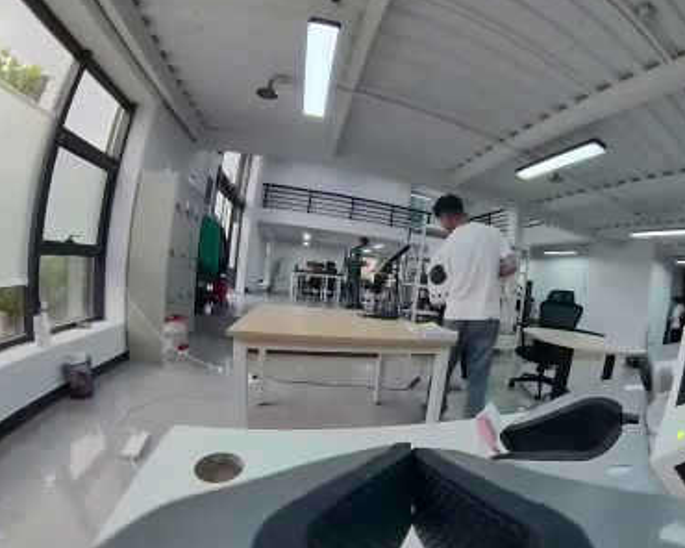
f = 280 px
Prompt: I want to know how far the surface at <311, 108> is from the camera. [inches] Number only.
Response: 98.2

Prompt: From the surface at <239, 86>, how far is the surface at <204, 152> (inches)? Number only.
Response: 69.1

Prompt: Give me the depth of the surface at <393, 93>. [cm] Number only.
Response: 262.4

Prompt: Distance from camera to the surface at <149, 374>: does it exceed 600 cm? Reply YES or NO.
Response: NO.

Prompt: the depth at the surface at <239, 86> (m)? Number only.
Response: 2.788

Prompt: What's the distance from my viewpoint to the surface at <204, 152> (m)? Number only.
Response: 4.215

